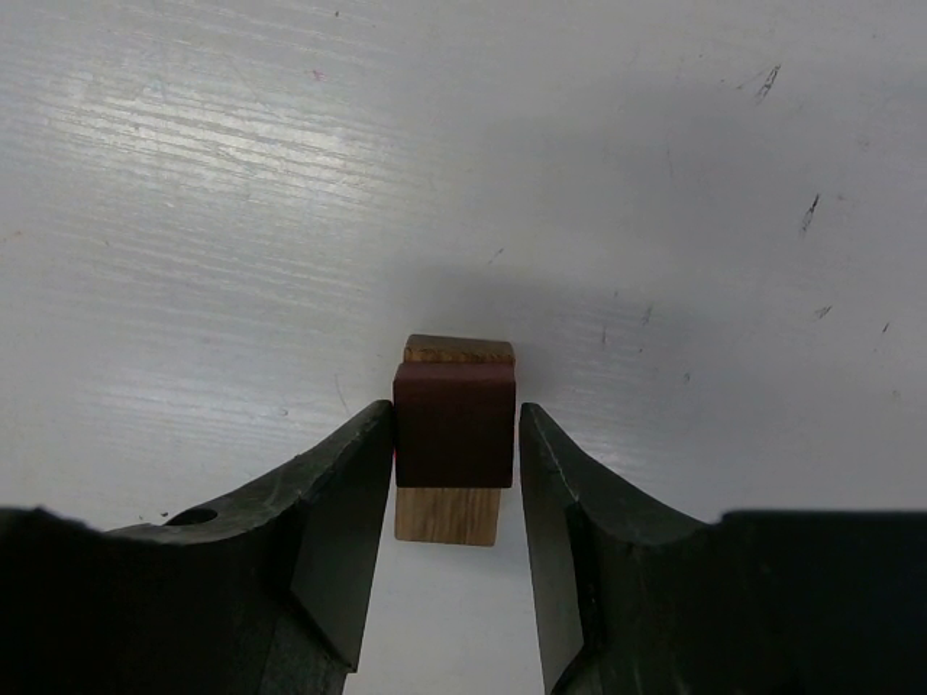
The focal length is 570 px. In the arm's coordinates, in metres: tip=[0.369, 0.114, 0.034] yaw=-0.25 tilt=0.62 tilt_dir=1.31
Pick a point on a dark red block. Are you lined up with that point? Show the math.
Dark red block: pixel (454, 424)
Going straight down, the gripper lands at: (454, 416)
Gap right in the image ≈ 0.000 m
Gap up in the image ≈ 0.000 m
Image right, in the arm's axes = (cos(yaw), sin(yaw)) = (cos(-0.25), sin(-0.25)) = (0.969, -0.247)
Image up, in the arm's axes = (-sin(yaw), cos(yaw)) = (0.247, 0.969)
Move = gap right × image right + gap up × image up = 0.000 × (0.969, -0.247) + 0.000 × (0.247, 0.969) = (0.000, 0.000) m
Target = tip + move = (0.369, 0.114) + (0.000, 0.000) = (0.369, 0.114) m
Distance to move = √(0.000² + 0.000²) = 0.000 m
Lined up (within 0.02 m)? 0.000 < 0.02, so yes
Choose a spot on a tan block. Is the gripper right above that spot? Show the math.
Tan block: pixel (451, 514)
Going straight down, the gripper lands at: (454, 416)
Gap right in the image ≈ -0.001 m
Gap up in the image ≈ -0.032 m
Image right, in the arm's axes = (cos(yaw), sin(yaw)) = (cos(-0.25), sin(-0.25)) = (0.969, -0.247)
Image up, in the arm's axes = (-sin(yaw), cos(yaw)) = (0.247, 0.969)
Move = gap right × image right + gap up × image up = -0.001 × (0.969, -0.247) + (-0.032) × (0.247, 0.969) = (-0.009, -0.031) m
Target = tip + move = (0.369, 0.114) + (-0.009, -0.031) = (0.360, 0.083) m
Distance to move = √((-0.009)² + (-0.031)²) = 0.032 m
Lined up (within 0.02 m)? 0.032 ≥ 0.02, so no
